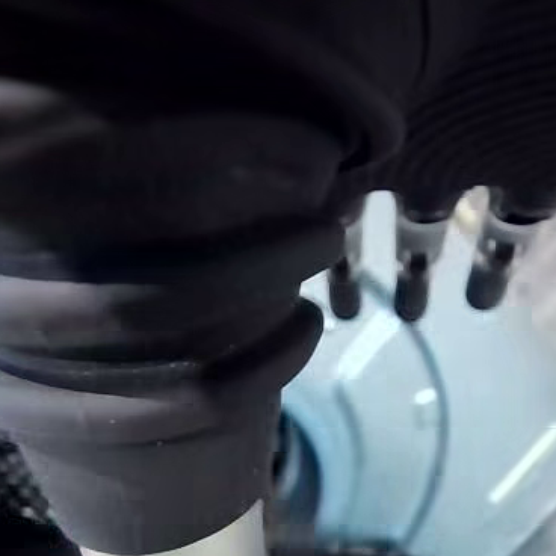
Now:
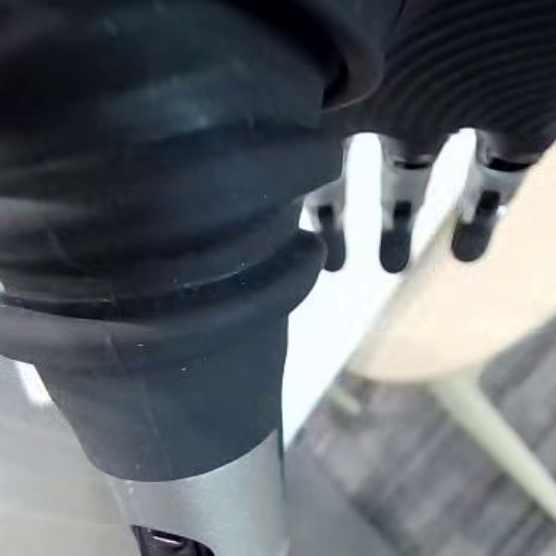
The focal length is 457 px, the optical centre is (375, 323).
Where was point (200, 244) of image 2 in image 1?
on the gripper
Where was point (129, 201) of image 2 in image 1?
on the gripper
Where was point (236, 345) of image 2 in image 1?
on the gripper
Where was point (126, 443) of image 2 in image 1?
on the gripper
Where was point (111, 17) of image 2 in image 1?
on the gripper
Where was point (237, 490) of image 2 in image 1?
on the gripper
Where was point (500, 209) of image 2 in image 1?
moved
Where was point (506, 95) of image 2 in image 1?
on the gripper
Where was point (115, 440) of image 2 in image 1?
on the gripper
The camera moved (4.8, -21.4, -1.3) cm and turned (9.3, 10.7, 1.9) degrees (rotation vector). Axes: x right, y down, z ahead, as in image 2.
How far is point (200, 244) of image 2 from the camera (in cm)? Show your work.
Match in image 1: it moves with the camera, so can't triangulate
Depth ≈ 5.2 cm
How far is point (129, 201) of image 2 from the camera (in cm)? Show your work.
Match in image 1: it moves with the camera, so can't triangulate
Depth ≈ 4.7 cm
